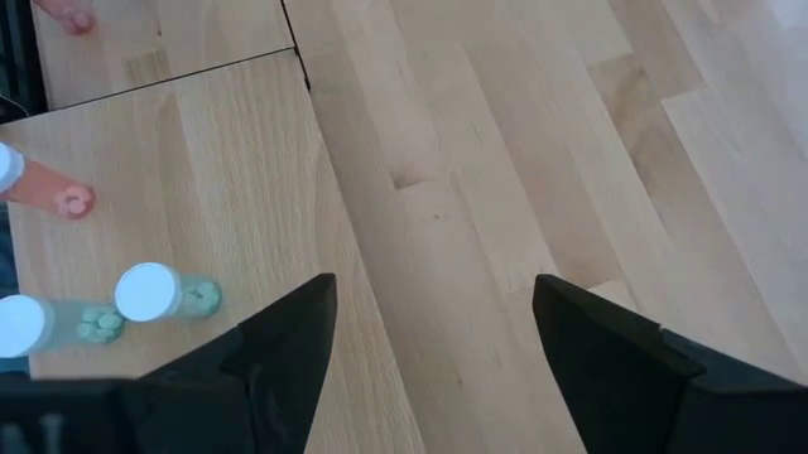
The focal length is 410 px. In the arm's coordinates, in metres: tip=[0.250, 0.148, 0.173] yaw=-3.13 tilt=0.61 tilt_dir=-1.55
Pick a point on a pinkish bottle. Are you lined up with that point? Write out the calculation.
Pinkish bottle: pixel (34, 187)
Spot straight below the gripper: (422, 320)
Offset right in the image ~ -0.205 m
Offset up in the image ~ 0.063 m
Image right, in the arm's axes = (cos(yaw), sin(yaw)) = (cos(-3.13), sin(-3.13)) = (-1.000, -0.012)
Image up, in the arm's axes = (-sin(yaw), cos(yaw)) = (0.012, -1.000)
Move = offset right * image right + offset up * image up = -0.205 * (-1.000, -0.012) + 0.063 * (0.012, -1.000) = (0.206, -0.061) m
Goal = tip + move = (0.250, 0.148) + (0.206, -0.061) = (0.456, 0.087) m
Distance to move = sqrt(0.206**2 + (-0.061)**2) = 0.215 m
Lined up (within 0.02 m)? 0.215 >= 0.02, so no
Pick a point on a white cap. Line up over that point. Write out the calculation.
White cap: pixel (147, 289)
Spot straight below the gripper: (422, 320)
Offset right in the image ~ -0.127 m
Offset up in the image ~ 0.009 m
Image right, in the arm's axes = (cos(yaw), sin(yaw)) = (cos(-3.13), sin(-3.13)) = (-1.000, -0.012)
Image up, in the arm's axes = (-sin(yaw), cos(yaw)) = (0.012, -1.000)
Move = offset right * image right + offset up * image up = -0.127 * (-1.000, -0.012) + 0.009 * (0.012, -1.000) = (0.127, -0.007) m
Goal = tip + move = (0.250, 0.148) + (0.127, -0.007) = (0.377, 0.141) m
Distance to move = sqrt(0.127**2 + (-0.007)**2) = 0.127 m
Lined up already (within 0.02 m)? 0.127 >= 0.02, so no
